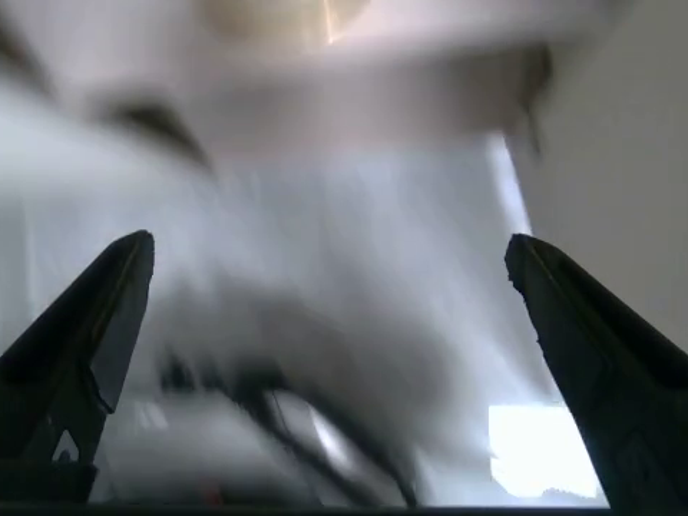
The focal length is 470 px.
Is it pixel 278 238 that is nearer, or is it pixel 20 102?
pixel 20 102

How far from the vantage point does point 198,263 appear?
2.514ft

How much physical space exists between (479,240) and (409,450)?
33.3 cm

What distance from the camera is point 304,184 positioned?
2.411 feet

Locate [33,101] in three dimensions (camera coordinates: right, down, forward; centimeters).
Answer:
(-23.3, -11.8, 33.0)

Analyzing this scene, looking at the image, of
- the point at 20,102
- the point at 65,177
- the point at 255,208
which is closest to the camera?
the point at 20,102

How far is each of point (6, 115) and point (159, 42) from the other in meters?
0.136

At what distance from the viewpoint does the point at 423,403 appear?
0.719 meters

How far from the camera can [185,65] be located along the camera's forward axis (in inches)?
13.33

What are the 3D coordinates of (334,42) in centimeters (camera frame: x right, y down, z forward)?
(-0.7, -14.9, 32.3)

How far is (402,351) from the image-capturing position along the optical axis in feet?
2.363

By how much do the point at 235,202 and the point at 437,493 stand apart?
54.5 cm

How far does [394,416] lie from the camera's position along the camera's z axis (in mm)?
725

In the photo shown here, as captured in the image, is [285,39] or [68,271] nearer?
[285,39]

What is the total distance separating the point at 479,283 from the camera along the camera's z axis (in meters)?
0.700

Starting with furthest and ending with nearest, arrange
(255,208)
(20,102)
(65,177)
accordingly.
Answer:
1. (255,208)
2. (65,177)
3. (20,102)

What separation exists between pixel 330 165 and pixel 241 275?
0.746 feet

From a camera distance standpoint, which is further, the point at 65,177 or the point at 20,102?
the point at 65,177

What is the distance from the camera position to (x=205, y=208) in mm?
759

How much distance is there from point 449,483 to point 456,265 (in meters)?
0.325

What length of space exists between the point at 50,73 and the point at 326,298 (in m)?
0.485

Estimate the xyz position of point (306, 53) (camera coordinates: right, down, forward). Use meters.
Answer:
(-0.027, -0.143, 0.326)

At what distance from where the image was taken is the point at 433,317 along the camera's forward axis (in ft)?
2.334
